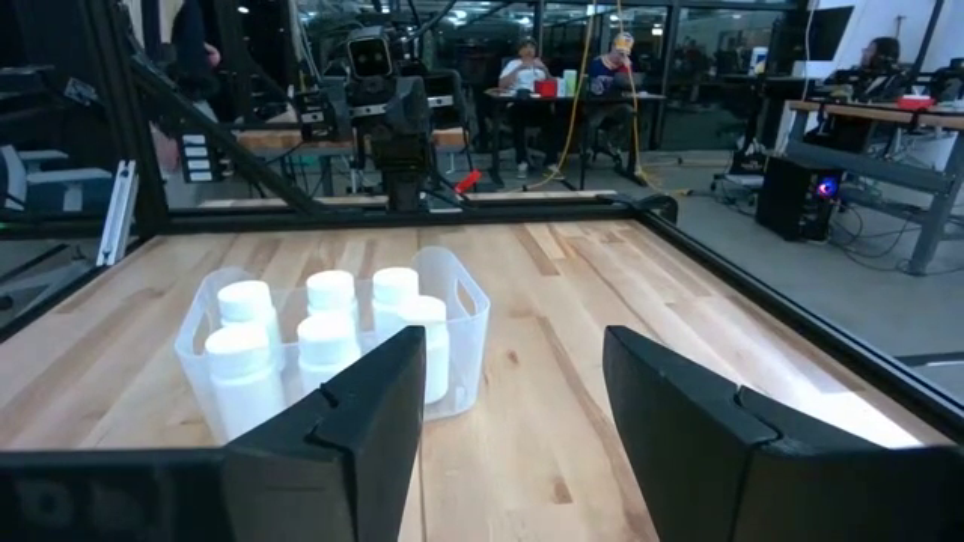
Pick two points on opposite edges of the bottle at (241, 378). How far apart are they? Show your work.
Actual size ≈ 3.6 cm
Edges: (213, 387), (275, 368)
Size in pixels = √((275 − 213)² + (387 − 368)²) = 65 px
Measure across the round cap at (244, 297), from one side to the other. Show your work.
Actual size ≈ 2.4 cm
Edges: (241, 281), (248, 320)
Size in pixels = √((248 − 241)² + (320 − 281)²) = 40 px
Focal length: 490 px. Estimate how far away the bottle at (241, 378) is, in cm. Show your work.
Depth = focal length × actual size ÷ size in pixels = 490 × 3.6 ÷ 65 = 27.1 cm
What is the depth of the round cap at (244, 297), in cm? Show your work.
Depth = focal length × actual size ÷ size in pixels = 490 × 2.4 ÷ 40 = 29.4 cm
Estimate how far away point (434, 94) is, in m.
0.554
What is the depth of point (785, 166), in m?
3.174
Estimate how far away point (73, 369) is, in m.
0.398
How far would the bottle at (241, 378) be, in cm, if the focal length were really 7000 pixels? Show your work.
Depth = focal length × actual size ÷ size in pixels = 7000 × 3.6 ÷ 65 = 387.7 cm
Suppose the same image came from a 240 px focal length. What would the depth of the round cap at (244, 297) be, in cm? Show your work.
Depth = focal length × actual size ÷ size in pixels = 240 × 2.4 ÷ 40 = 14.4 cm
